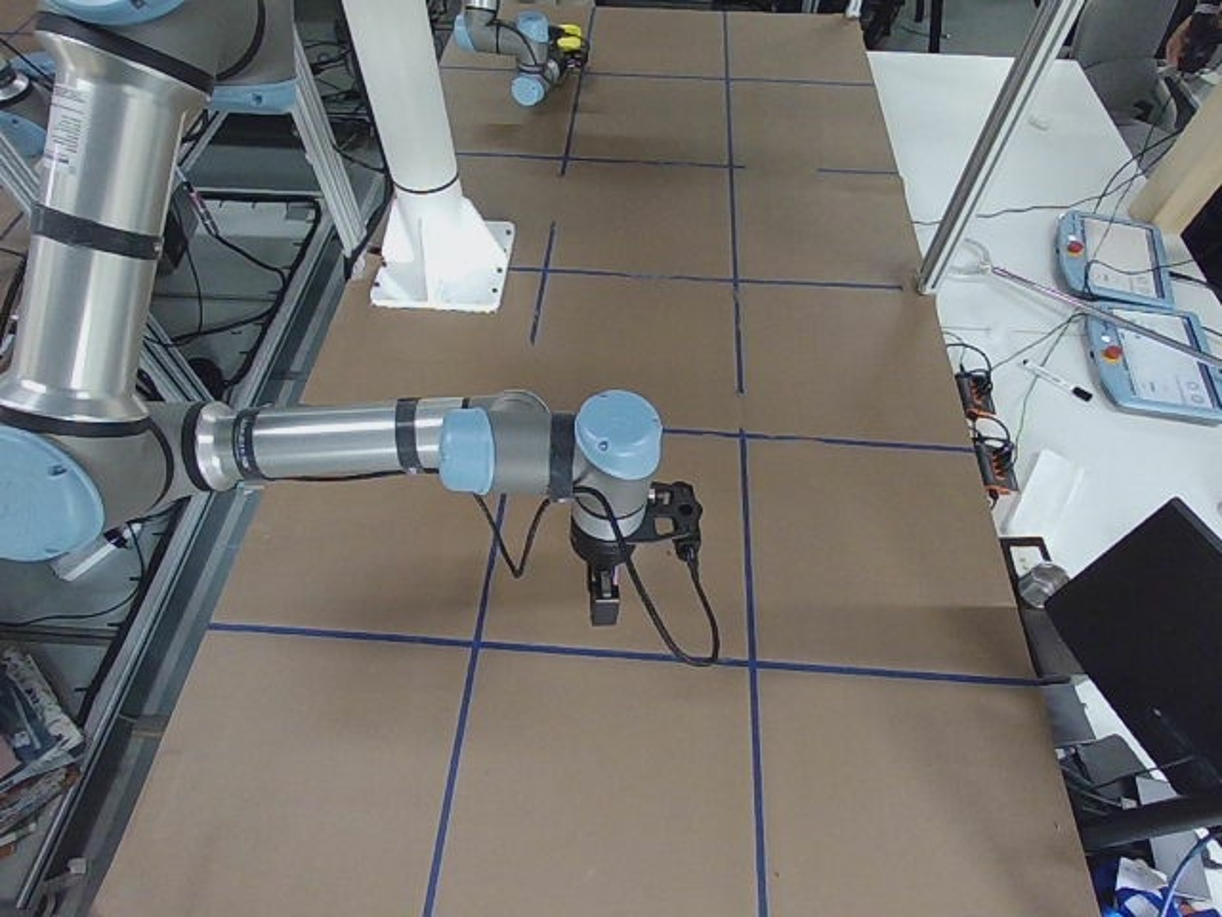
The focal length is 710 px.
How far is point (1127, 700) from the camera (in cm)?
89.8
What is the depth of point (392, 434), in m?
0.724
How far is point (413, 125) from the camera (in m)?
1.169
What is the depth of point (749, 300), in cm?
143.6
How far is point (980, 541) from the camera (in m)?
1.121
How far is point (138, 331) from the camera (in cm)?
60.1
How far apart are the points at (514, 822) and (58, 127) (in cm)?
85.3
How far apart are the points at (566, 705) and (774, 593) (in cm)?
35.1
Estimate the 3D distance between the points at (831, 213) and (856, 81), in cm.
61.8
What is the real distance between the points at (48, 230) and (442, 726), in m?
0.717
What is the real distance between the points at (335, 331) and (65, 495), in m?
0.875
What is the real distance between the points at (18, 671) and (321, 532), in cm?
109.8
